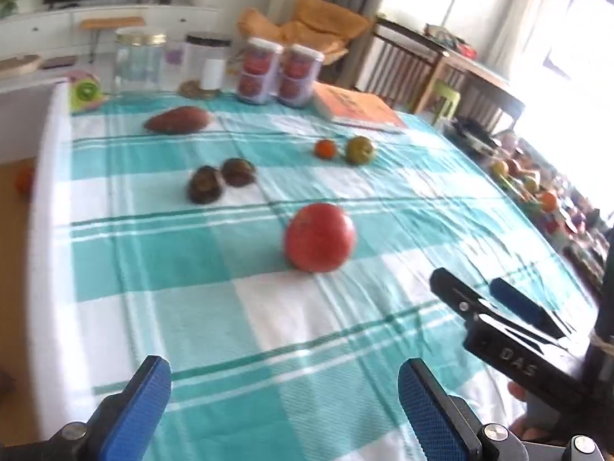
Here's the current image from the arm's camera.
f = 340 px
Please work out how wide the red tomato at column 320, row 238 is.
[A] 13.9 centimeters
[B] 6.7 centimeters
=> B
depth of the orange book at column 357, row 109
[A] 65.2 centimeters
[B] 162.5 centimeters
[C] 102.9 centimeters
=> A
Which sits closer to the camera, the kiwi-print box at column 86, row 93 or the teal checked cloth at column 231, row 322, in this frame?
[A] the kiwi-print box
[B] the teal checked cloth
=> B
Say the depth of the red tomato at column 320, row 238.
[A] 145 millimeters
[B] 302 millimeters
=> B
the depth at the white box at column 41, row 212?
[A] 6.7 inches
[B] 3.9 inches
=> A
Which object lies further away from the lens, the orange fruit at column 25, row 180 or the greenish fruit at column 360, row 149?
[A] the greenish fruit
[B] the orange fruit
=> A
